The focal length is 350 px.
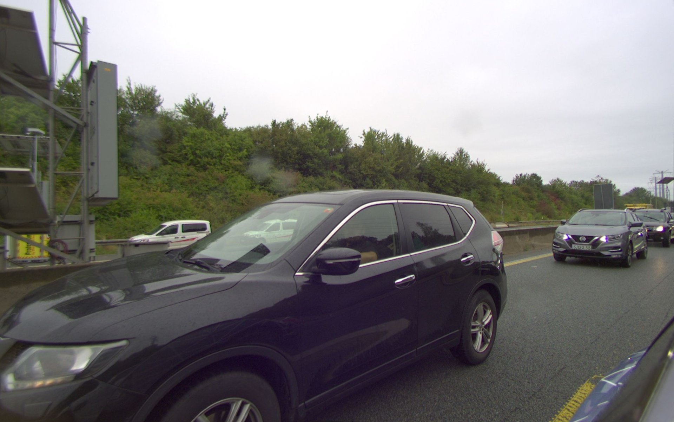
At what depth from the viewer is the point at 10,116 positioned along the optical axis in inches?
1051

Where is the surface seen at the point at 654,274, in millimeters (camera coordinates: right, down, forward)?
(7507, 1517, 8136)

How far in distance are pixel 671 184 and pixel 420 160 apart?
3707 centimetres

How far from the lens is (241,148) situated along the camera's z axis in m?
37.5

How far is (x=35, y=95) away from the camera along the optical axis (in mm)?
5200

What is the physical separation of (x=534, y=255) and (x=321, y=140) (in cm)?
3194

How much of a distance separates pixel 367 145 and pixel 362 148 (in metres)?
4.87

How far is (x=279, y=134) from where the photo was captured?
3787 centimetres

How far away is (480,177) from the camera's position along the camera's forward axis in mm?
64760

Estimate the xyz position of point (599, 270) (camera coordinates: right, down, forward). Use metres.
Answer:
(6.68, 1.53, 8.74)

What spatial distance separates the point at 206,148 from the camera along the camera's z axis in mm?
33851

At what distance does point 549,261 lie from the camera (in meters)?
10.0

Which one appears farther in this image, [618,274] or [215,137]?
[215,137]

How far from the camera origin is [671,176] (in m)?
52.2

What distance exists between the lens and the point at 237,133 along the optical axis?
3654cm

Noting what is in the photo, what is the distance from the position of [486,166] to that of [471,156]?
302 inches

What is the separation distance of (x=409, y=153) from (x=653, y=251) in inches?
1780

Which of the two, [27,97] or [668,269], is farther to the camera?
[668,269]

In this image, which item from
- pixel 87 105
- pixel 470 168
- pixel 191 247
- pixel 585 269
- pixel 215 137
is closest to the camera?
pixel 191 247

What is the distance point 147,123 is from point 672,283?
35.5 meters

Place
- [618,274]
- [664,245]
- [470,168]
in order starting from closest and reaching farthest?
[618,274]
[664,245]
[470,168]

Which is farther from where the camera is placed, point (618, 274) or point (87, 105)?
point (618, 274)

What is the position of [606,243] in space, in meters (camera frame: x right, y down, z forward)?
(7.29, 0.93, 9.28)
